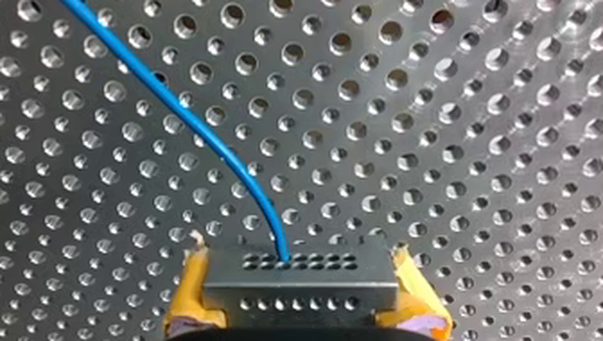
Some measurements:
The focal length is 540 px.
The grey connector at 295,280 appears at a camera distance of 12.2 centimetres.
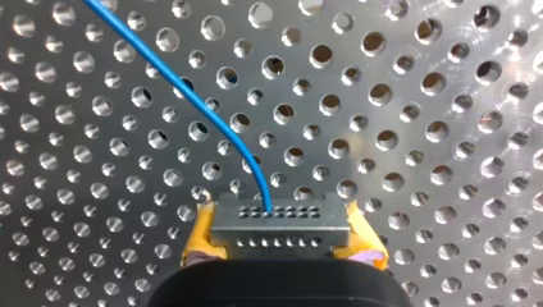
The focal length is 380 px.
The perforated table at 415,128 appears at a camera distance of 16.0 centimetres.
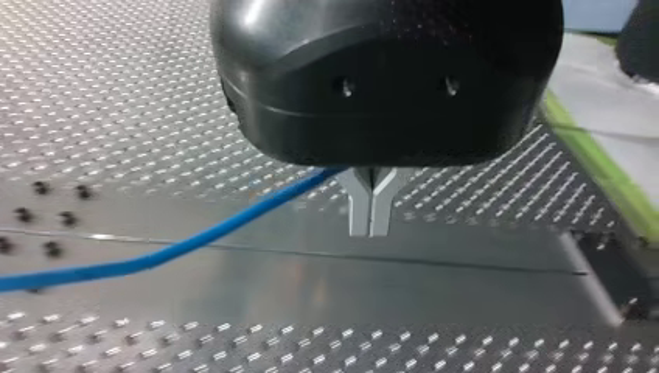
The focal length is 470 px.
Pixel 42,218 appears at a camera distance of 33.7 centimetres.
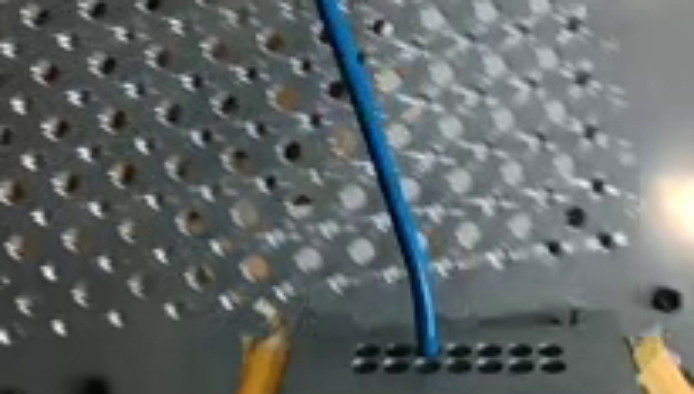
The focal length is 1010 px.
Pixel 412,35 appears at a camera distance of 37.1 centimetres.
